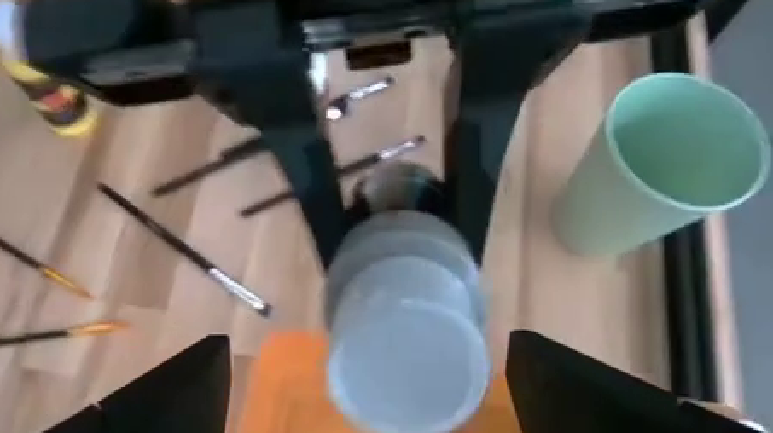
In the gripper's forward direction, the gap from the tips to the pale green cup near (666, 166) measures 23.5 centimetres.
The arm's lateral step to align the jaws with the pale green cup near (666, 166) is 19.2 centimetres right.
